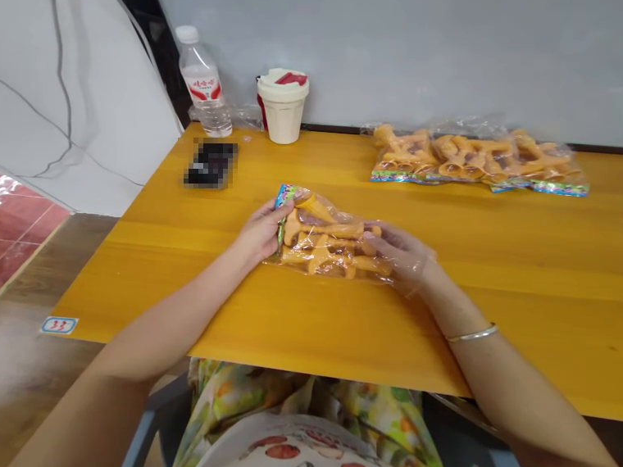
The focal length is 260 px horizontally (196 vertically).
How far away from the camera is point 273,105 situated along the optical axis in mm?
450

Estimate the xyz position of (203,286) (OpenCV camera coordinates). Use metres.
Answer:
(-0.132, 0.084, 0.304)

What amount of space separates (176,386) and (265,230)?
1.683 ft

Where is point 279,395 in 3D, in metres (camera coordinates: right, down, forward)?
(-0.058, 0.376, 0.456)

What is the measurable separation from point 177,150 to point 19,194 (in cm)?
178.3

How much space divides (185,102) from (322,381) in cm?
82.2

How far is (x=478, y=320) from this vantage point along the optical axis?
30.9 cm

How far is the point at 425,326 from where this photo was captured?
0.346 m

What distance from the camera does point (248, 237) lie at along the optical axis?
337 millimetres

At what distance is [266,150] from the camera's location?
54.3 centimetres

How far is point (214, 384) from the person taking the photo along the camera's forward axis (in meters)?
0.465

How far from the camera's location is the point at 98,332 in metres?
0.328

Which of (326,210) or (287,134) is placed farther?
(287,134)

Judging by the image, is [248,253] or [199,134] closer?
[248,253]

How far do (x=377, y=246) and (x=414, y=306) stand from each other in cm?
10.9

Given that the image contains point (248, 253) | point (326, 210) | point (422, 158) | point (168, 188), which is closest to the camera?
point (248, 253)

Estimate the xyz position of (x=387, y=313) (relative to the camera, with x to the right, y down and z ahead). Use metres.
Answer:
(0.095, 0.135, 0.344)

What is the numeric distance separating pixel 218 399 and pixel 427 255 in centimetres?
47.0

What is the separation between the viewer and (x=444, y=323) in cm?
32.7

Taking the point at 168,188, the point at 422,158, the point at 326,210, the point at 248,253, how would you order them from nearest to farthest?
the point at 248,253 → the point at 326,210 → the point at 168,188 → the point at 422,158

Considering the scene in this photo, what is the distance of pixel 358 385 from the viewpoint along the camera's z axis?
489mm

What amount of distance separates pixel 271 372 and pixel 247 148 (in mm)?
580
